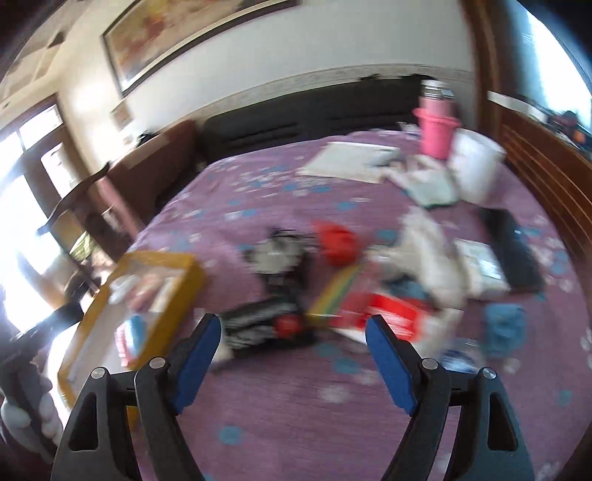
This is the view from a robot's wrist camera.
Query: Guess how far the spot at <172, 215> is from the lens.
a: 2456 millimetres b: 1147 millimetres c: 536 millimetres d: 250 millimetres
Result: c
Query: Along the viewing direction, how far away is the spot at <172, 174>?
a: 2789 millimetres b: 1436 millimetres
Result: b
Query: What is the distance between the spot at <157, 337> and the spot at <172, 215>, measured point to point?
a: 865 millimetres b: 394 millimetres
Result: b
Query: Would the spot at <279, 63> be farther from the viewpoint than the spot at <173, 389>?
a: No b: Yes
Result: b
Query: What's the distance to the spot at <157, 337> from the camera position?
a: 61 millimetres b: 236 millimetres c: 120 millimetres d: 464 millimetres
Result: b
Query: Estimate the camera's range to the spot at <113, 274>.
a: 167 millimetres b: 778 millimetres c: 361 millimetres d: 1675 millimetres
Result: c
